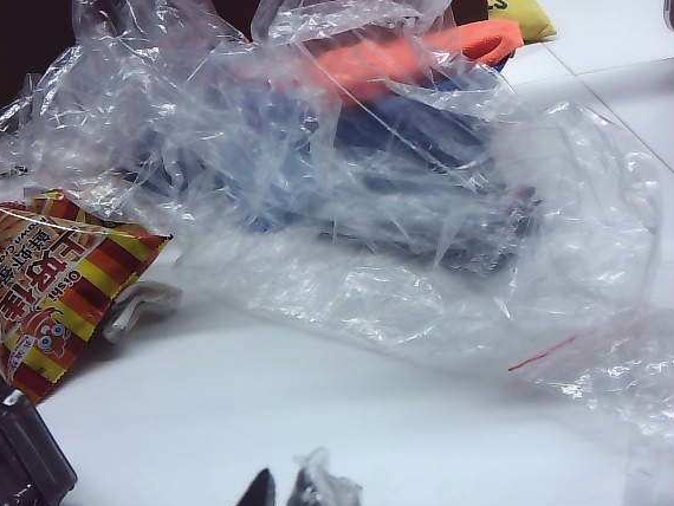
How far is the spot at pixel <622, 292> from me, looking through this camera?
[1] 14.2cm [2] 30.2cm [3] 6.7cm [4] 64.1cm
2
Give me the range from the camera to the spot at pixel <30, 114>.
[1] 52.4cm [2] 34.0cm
1
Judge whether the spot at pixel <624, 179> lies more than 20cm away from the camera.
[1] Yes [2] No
1
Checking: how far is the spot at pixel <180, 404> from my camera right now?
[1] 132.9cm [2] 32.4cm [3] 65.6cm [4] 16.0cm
2
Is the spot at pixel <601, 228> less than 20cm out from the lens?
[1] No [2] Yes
1
